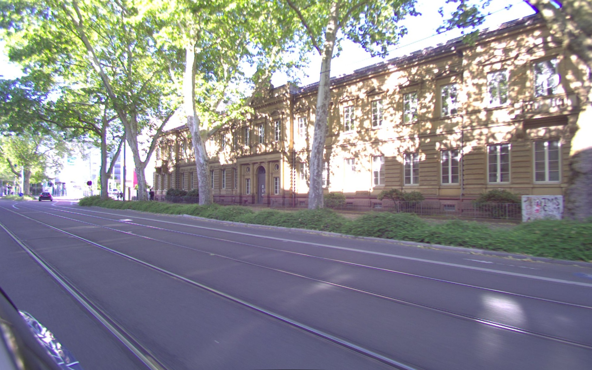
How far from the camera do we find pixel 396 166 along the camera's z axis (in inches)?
864

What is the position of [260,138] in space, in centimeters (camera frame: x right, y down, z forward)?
(-327, -460, 3205)

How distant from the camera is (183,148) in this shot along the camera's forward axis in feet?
144

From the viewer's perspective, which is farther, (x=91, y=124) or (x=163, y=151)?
(x=163, y=151)

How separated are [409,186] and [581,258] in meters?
15.1

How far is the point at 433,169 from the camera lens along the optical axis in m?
20.3

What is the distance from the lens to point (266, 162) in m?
30.0

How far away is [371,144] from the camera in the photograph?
76.8 ft

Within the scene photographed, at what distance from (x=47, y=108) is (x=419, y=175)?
3489cm

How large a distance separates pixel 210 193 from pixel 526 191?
1797 cm

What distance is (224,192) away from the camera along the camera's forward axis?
3669 centimetres

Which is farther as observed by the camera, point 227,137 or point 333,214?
point 227,137

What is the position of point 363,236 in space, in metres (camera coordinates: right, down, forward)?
(2.42, 1.73, 10.35)

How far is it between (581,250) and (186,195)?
1363 inches

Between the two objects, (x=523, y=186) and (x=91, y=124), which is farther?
(x=91, y=124)

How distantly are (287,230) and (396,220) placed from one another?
14.7 feet

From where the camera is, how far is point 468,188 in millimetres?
18447

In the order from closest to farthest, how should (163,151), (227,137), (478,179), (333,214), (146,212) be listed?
1. (333,214)
2. (478,179)
3. (146,212)
4. (227,137)
5. (163,151)

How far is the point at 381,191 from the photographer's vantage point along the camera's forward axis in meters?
22.9

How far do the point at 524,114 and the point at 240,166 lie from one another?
24.7m

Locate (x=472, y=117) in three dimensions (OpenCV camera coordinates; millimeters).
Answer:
(10846, -3863, 18377)

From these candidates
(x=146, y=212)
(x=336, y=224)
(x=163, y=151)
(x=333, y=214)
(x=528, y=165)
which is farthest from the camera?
(x=163, y=151)

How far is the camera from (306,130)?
1098 inches
